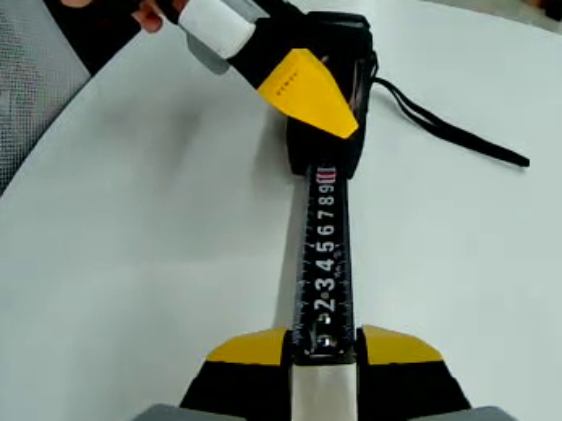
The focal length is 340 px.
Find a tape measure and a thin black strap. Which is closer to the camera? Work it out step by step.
Tape measure: at (324, 313), depth ≈ 12.3 cm
Thin black strap: at (421, 115), depth ≈ 25.7 cm
Compare the depths: 12.3 < 25.7
Answer: tape measure
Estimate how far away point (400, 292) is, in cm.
16.0
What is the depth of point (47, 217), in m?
0.168
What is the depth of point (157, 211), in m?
0.183
